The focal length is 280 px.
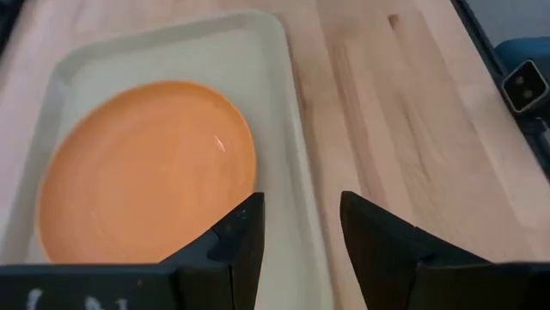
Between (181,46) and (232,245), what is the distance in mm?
437

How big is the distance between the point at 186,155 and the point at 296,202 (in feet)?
0.487

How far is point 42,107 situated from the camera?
387 millimetres

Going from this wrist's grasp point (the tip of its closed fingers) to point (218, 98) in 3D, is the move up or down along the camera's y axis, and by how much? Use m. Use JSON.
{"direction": "up", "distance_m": 0.091}

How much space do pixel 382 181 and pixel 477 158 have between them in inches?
4.14

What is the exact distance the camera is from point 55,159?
1.075 feet

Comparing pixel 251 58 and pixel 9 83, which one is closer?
pixel 251 58

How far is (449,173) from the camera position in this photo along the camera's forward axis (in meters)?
0.297

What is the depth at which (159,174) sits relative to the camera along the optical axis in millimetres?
338

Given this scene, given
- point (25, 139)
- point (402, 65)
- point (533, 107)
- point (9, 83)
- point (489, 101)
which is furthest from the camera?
point (9, 83)

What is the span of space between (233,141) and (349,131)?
0.456ft

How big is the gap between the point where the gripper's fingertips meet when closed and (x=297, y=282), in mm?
191

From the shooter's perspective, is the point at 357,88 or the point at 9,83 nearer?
the point at 357,88

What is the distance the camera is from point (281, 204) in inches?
12.08

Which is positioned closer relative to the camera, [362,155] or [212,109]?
[362,155]

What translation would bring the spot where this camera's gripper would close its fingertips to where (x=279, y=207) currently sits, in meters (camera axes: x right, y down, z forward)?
(-0.008, 0.034, 0.196)

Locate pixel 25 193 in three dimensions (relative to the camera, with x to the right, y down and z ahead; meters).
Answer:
(-0.308, 0.043, 0.337)

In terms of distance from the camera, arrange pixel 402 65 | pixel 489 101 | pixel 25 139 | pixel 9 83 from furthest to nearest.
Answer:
pixel 9 83
pixel 25 139
pixel 402 65
pixel 489 101

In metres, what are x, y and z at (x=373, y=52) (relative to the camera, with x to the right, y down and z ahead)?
(0.132, -0.145, 0.380)

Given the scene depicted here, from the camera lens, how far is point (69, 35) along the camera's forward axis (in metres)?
0.481

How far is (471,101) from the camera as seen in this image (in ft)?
1.079

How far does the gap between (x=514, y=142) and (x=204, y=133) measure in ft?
1.163

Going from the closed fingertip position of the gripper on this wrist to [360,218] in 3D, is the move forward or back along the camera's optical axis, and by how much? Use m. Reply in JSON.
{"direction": "back", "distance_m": 0.026}

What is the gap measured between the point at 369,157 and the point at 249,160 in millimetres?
136

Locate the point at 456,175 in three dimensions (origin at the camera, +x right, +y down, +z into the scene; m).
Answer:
(0.192, 0.018, 0.295)

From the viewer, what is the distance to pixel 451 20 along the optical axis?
38.6cm

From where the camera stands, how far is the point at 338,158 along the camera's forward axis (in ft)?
1.057
